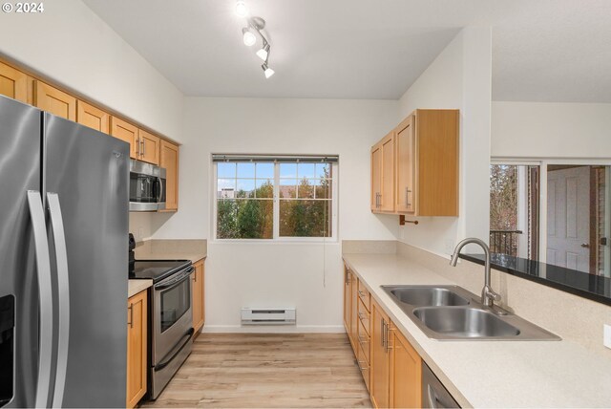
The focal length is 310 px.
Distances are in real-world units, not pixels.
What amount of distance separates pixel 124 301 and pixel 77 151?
2.33 feet

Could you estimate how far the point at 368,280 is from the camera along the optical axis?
227cm

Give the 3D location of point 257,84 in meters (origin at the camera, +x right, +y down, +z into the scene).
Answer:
(-0.49, -1.22, 3.14)

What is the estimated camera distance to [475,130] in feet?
6.81

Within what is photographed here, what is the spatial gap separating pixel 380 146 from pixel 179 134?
7.19 feet

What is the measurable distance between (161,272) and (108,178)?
1324mm

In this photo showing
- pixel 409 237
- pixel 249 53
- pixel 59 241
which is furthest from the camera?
pixel 409 237

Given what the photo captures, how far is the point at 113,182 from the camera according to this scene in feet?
4.33

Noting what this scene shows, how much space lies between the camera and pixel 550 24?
204 cm

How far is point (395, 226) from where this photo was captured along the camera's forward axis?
141 inches

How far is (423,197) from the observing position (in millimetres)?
2150

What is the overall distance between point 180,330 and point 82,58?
217 centimetres

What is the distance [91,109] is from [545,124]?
4423 millimetres

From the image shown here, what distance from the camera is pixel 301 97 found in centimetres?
352

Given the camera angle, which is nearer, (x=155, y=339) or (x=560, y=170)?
(x=155, y=339)

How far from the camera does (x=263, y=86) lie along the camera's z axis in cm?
319

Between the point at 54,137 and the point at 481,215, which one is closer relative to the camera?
the point at 54,137

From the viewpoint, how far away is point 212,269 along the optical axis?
3549mm

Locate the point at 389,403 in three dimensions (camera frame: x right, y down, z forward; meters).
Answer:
(0.46, 1.09, 1.70)

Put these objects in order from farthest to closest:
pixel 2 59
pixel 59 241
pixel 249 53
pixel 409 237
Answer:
pixel 409 237 > pixel 249 53 > pixel 2 59 > pixel 59 241

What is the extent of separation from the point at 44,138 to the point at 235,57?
1.89 meters

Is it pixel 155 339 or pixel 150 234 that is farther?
pixel 150 234

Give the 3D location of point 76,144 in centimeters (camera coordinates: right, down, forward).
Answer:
(-82, -22, 111)
